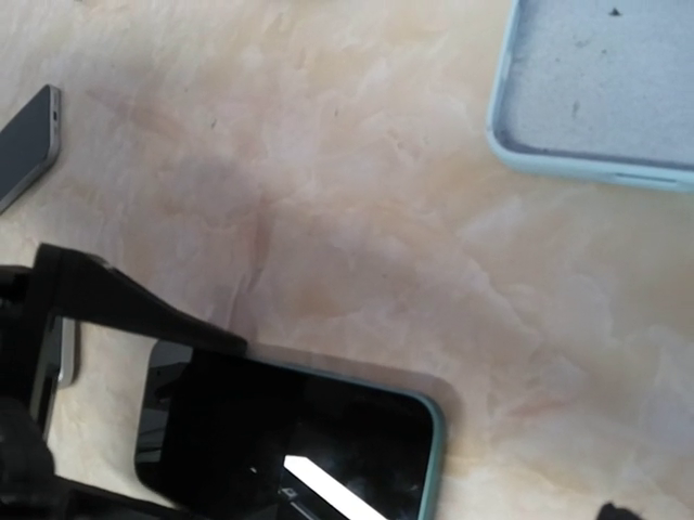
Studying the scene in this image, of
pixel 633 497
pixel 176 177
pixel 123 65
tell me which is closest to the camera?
pixel 633 497

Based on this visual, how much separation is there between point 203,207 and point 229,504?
13.5 centimetres

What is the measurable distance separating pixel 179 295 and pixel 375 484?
0.436ft

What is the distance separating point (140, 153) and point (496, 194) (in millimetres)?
204

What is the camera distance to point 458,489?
17.0 centimetres

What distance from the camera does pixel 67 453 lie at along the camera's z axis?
0.283 metres

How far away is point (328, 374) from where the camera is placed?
0.641ft

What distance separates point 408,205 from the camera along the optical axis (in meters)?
0.201

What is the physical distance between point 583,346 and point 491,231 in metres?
0.049

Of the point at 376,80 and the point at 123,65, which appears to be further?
the point at 123,65

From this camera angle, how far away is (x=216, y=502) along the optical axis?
8.30 inches

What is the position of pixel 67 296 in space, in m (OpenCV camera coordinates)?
(-0.092, 0.012, 0.174)

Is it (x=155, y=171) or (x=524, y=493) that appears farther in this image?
(x=155, y=171)

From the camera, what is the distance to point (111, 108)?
1.066 ft

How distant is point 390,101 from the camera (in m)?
0.214

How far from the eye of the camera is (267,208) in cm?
23.7

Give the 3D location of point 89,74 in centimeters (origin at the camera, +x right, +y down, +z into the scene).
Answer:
(-17.5, -12.9, 35.3)

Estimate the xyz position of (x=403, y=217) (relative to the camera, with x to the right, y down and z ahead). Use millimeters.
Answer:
(23, -16, 201)

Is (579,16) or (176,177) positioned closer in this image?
(579,16)

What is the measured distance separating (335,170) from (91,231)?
0.169 metres

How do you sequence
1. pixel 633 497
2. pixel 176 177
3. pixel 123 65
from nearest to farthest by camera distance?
pixel 633 497, pixel 176 177, pixel 123 65

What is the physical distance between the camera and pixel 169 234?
0.883ft

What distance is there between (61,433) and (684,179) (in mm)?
323
